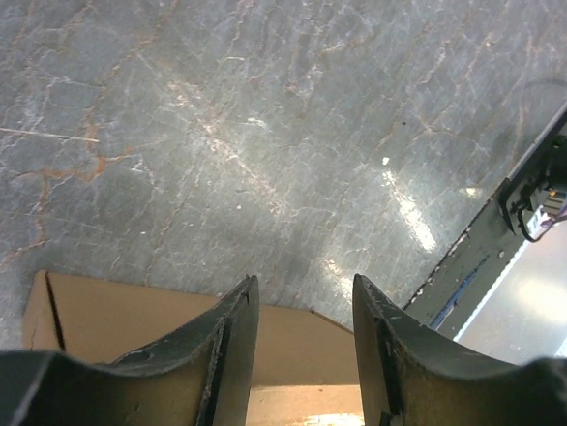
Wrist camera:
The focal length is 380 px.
> distance from camera to the box located at [140, 314]? In millimeters, please. No need to be exact.
182 mm
> What is the forward (approach-axis) distance from the jaw tips to the metal rail located at [477, 260]? In millimeters, please. No need to be exact.
183 mm
> Where does the metal rail located at [477, 260] sit, left or right, with respect to the gripper?
Right
> how much to nudge the hand left or right for the box located at [140, 314]
In millimeters, please. No need to be exact.
79 mm to the left
